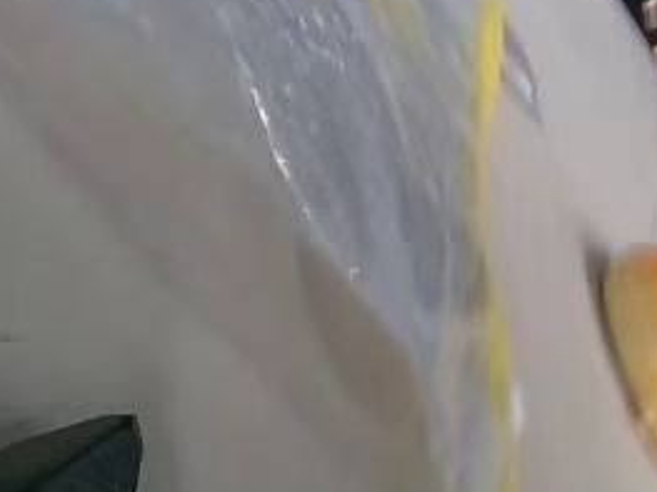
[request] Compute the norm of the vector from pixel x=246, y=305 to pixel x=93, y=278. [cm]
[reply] Roughly 2.8 centimeters.
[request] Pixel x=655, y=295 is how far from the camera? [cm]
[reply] Pixel x=655, y=295 sits about 34.2 centimeters away.
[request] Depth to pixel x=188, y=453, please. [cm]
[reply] The camera is 12.3 centimeters from pixel x=188, y=453.
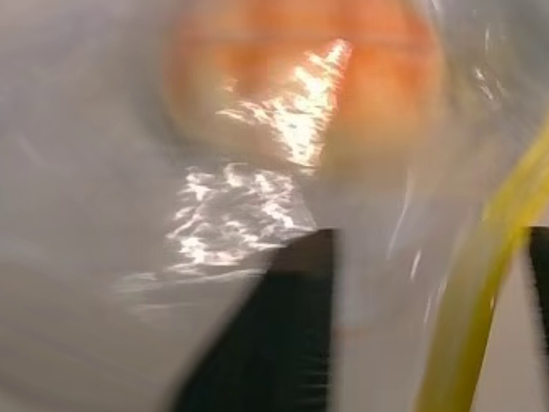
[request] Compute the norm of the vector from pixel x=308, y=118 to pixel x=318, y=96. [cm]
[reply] Roughly 0.8 centimeters.
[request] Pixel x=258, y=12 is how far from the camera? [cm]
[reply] Pixel x=258, y=12 sits about 22.2 centimeters away.
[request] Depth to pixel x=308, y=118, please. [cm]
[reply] The camera is 20.3 centimeters from pixel x=308, y=118.
